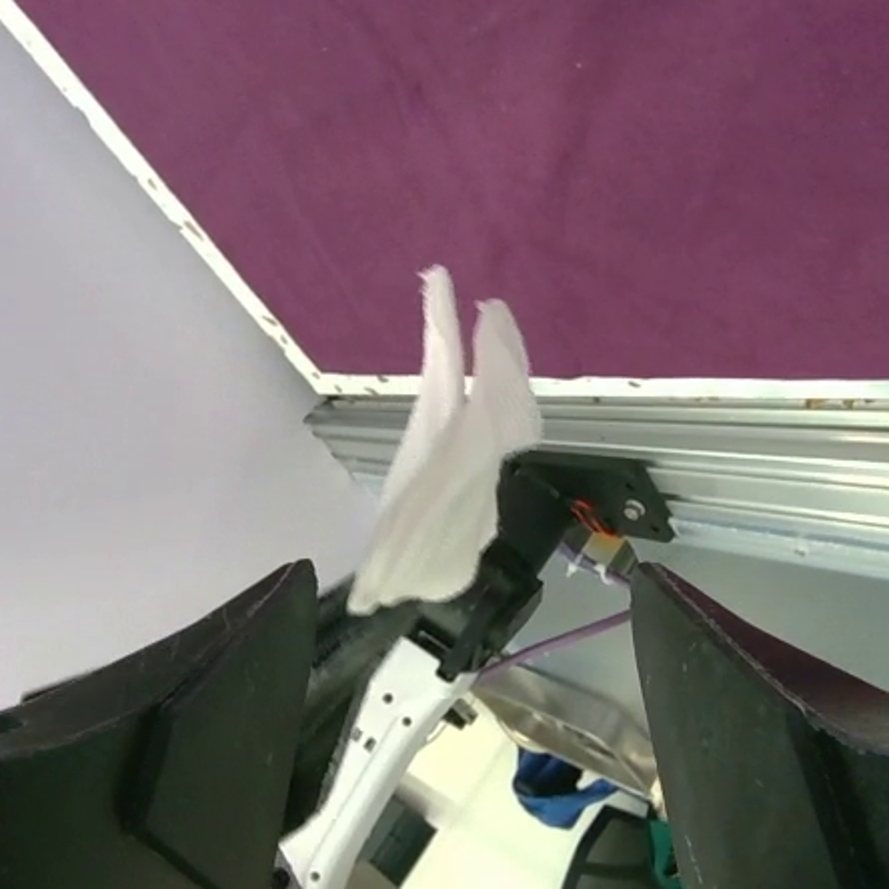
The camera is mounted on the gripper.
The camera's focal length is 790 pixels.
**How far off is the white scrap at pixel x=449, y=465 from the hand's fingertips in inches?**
Approx. 0.9 in.

